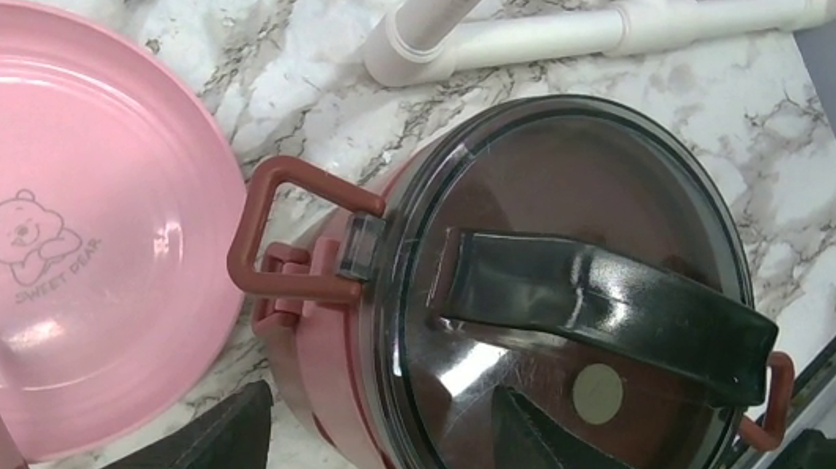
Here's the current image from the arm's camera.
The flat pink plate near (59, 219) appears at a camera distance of 0.29 m.
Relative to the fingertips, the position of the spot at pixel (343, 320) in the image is higher.
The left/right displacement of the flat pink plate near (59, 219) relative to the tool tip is 0.16 m left.
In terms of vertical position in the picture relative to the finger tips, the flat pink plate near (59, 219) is further up.
